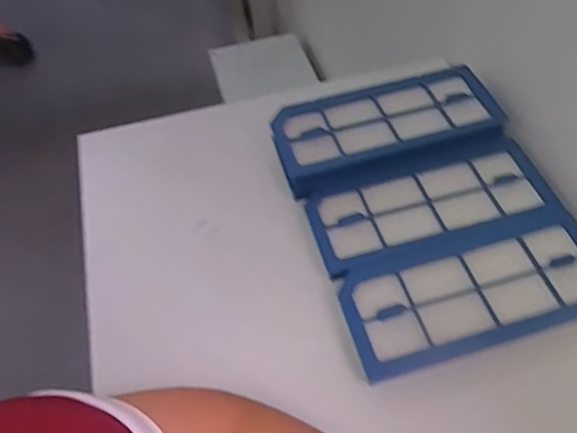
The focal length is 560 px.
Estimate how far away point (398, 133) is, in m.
0.504
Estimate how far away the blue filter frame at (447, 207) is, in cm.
47.5
